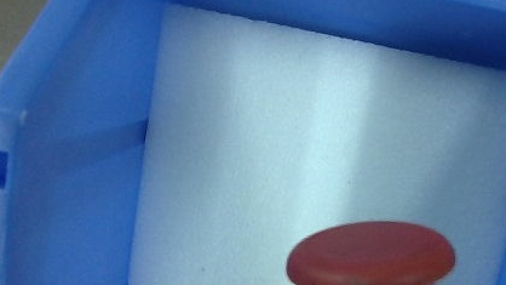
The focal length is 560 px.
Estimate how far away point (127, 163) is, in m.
0.24
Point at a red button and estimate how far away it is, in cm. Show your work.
Location: (367, 267)
Edges: (287, 268), (453, 268)
Span in the image = 453 − 287 = 166 px
Real span ≈ 4.1 cm
Distance = focal length × real span / span in the image = 560 × 4.1 / 166 = 13.8 cm
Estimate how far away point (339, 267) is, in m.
0.13
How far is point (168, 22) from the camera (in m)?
0.25
